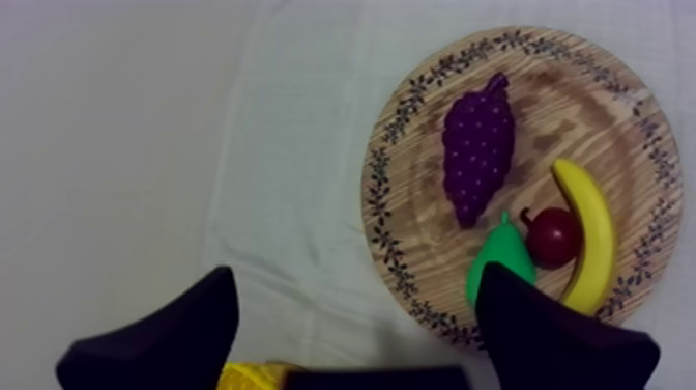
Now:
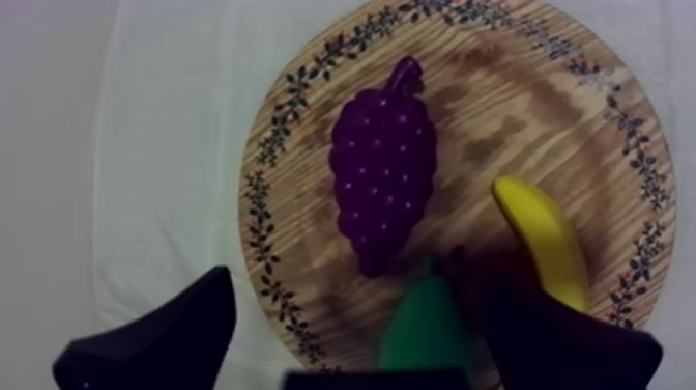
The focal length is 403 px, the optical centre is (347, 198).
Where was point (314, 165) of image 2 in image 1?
[425, 146]
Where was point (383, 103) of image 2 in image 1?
[483, 100]
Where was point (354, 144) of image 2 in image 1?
[463, 125]
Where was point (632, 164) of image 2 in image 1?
[649, 156]
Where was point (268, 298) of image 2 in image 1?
[377, 244]
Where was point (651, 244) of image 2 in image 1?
[664, 214]
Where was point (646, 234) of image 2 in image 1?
[660, 207]
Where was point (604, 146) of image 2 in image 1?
[630, 143]
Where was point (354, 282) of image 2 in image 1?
[447, 234]
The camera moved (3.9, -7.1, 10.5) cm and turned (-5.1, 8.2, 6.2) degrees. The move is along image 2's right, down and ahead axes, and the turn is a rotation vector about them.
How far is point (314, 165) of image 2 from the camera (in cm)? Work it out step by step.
In image 1: (425, 146)
Lens distortion: small
Corrected for the turn = (425, 146) rotated by (5.1, -8.2, -6.2) degrees = (359, 105)
Disparity in y = 105 - 165 = -60 px
Pixels from centre = 105 - 198 = -93 px
Depth = (focal length * move down - pixels from centre * move ahead) / disparity = (403 * (-7.1) - (-93) * 10.5) / (-60) = (-2861.3 - (-976.5)) / (-60) = -1884.8 / (-60) = 31.4 cm
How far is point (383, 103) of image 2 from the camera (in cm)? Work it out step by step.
In image 1: (483, 100)
Lens distortion: too large to triangulate
Depth: about 23.2 cm
